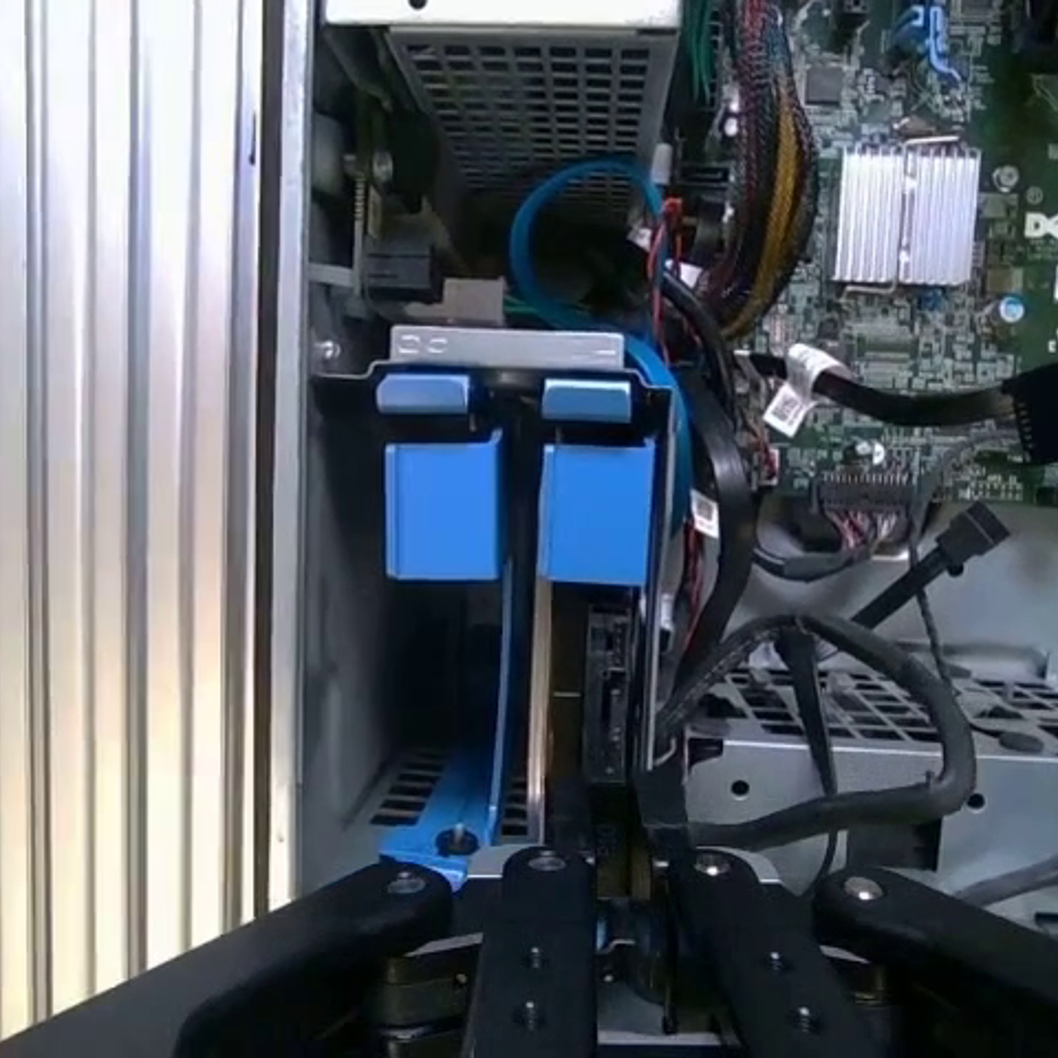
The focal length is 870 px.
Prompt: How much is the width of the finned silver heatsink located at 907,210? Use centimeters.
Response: 4.3 cm

